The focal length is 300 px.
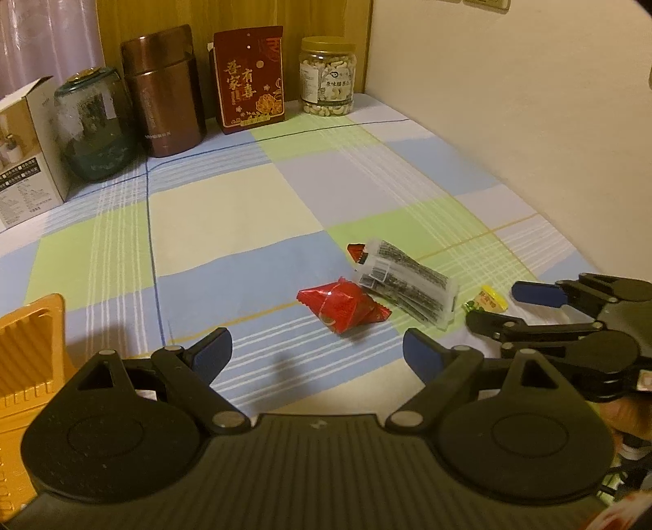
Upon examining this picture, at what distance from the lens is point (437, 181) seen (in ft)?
1.212

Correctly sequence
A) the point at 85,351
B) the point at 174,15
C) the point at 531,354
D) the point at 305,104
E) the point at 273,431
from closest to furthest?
the point at 273,431 → the point at 531,354 → the point at 85,351 → the point at 174,15 → the point at 305,104

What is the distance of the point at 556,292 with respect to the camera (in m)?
0.186

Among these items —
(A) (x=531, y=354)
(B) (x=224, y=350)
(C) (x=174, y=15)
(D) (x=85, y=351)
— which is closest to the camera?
(A) (x=531, y=354)

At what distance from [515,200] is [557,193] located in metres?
0.066

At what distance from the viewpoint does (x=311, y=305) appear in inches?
7.93

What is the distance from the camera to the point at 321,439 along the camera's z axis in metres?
0.055

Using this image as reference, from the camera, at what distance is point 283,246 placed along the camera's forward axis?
28.4 centimetres

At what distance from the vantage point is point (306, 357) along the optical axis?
8.27 inches

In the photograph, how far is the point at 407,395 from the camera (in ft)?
0.622

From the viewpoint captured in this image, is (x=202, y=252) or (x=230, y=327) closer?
(x=230, y=327)

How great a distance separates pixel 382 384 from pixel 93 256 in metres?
0.315

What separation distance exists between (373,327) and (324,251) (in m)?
0.088

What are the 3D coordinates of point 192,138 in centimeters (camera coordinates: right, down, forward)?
(-19.0, -18.2, 41.0)

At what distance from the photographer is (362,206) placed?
32.6 centimetres

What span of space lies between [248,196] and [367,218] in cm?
13.5

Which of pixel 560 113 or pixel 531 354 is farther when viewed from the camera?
pixel 560 113

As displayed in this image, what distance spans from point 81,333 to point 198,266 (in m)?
0.134

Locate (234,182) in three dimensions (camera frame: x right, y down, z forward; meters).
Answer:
(-0.102, -0.092, 0.356)

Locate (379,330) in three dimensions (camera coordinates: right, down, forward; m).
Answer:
(0.047, 0.056, 0.226)

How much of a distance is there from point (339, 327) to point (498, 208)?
11.10 inches

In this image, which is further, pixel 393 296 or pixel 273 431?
pixel 393 296

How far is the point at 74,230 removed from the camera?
0.293 metres
